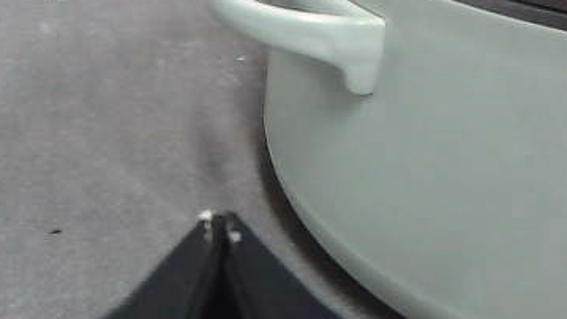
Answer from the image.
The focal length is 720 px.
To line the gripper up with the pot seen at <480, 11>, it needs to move 6.3 cm right.
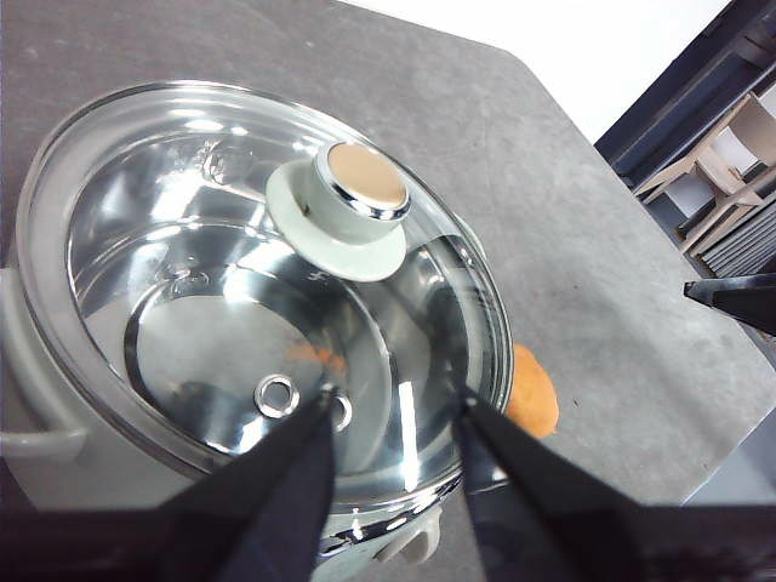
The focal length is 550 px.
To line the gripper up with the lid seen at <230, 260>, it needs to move 10.7 cm left.
